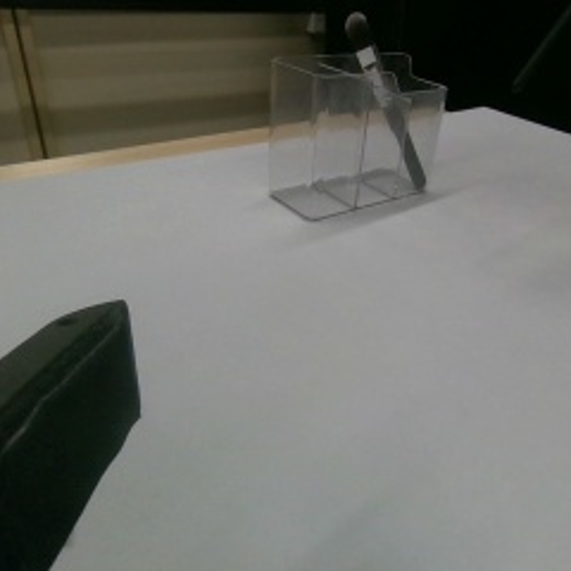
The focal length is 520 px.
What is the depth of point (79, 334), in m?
0.077
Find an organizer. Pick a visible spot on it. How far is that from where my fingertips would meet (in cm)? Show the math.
Where the fingertips would meet: pixel (376, 315), depth ≈ 11.2 cm
Organizer: pixel (355, 124), depth ≈ 34.7 cm
Ahead = object depth - fingertip depth = 34.7 - 11.2 = 23.5 cm
Right of the fingertips ≈ 0.9 cm
Down from the fingertips ≈ -11.5 cm
Distance = √(ahead² + right² + down²) = √(23.5² + 0.9² + (-11.5)²) = 26.2 cm
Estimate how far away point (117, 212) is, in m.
0.353
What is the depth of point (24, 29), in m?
1.216
